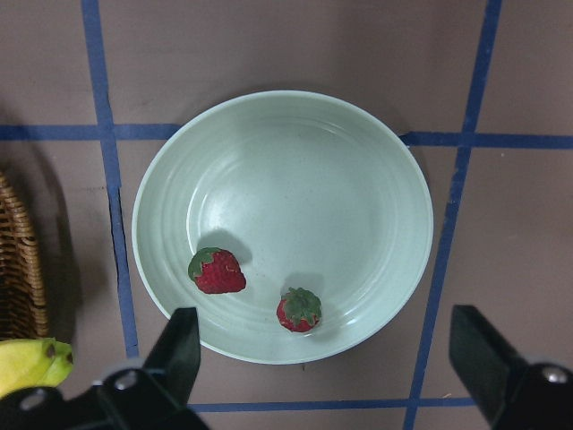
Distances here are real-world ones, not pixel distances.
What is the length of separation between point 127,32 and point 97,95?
4.3cm

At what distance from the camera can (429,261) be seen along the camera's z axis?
317 millimetres

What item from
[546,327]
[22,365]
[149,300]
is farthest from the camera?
[546,327]

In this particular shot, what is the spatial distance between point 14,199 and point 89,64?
9.2 cm

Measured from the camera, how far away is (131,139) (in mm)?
268

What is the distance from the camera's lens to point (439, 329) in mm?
342

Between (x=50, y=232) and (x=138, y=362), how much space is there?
0.407 feet

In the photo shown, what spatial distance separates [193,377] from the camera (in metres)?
0.137

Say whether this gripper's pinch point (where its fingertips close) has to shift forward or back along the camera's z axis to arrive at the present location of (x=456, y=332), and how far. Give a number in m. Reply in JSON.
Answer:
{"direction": "back", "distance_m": 0.020}

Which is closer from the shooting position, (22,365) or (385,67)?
(22,365)

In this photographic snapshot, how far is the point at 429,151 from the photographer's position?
0.933 ft

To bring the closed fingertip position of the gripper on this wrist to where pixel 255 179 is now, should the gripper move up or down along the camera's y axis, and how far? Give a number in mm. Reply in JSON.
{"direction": "up", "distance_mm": 61}

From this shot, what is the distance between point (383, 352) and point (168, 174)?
0.224m

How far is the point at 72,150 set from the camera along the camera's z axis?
0.268m

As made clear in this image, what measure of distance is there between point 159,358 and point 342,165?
19.4 centimetres

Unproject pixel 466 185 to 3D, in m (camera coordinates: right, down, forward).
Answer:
(0.122, -0.020, 0.296)

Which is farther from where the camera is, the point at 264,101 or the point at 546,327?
the point at 546,327

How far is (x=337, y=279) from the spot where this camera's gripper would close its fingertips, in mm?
153

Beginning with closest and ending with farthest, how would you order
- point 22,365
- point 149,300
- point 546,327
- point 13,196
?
point 22,365, point 13,196, point 149,300, point 546,327

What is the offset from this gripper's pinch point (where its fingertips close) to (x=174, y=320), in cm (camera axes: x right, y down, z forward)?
(-4.9, -0.5, -2.9)

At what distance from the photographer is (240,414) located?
1.184 ft

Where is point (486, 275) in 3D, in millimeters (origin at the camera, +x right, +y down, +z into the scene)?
(150, 48, 325)

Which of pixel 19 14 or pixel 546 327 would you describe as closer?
pixel 19 14

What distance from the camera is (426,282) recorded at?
0.324 metres

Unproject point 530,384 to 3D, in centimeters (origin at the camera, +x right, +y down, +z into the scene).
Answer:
(5.5, 3.9, 9.6)

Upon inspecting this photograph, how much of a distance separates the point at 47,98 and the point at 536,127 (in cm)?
31.7

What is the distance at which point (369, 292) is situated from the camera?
309 mm
